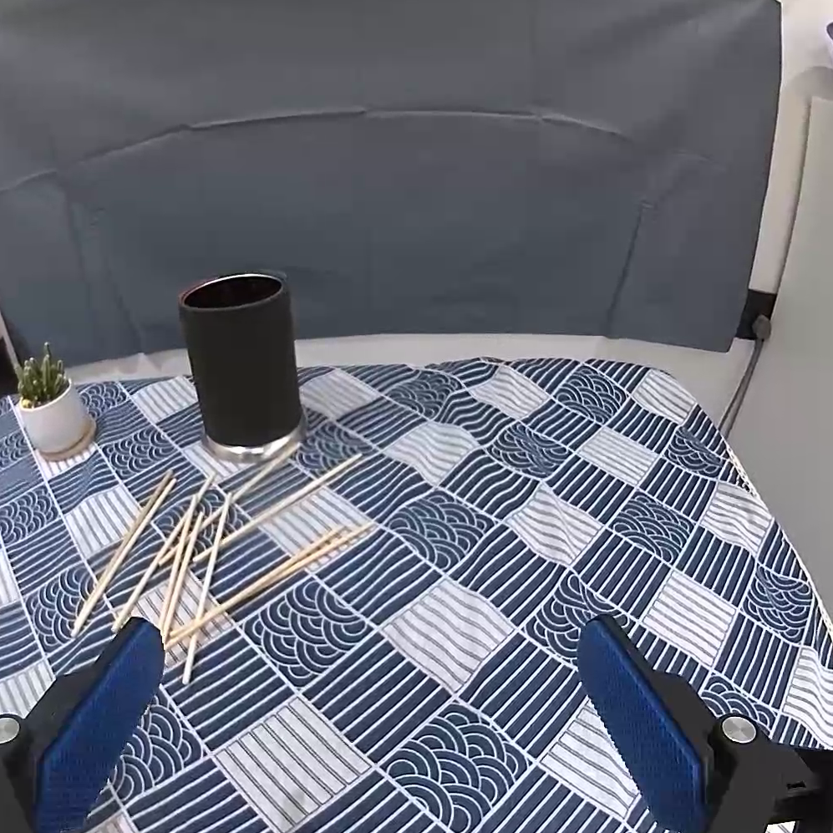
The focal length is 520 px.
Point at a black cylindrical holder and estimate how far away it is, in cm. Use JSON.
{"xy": [237, 322], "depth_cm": 42.3}
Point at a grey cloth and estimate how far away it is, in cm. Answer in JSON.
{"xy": [446, 127], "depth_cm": 49.6}
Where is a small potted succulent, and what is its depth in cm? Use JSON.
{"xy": [56, 421], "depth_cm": 49.7}
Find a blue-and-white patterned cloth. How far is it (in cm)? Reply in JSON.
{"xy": [386, 753], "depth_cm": 29.3}
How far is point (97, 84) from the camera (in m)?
0.430
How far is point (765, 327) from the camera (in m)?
0.630
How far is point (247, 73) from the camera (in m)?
0.446
